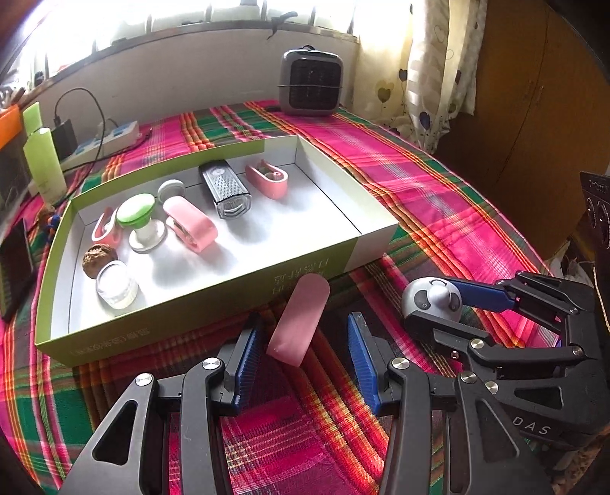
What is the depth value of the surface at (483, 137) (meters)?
roughly 0.633 meters
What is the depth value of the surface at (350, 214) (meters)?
roughly 0.186 meters
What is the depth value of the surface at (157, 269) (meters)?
roughly 0.139 meters
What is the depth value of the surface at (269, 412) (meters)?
roughly 0.097 meters
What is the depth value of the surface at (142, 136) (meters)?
roughly 0.297 meters
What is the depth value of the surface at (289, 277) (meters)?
roughly 0.125 meters
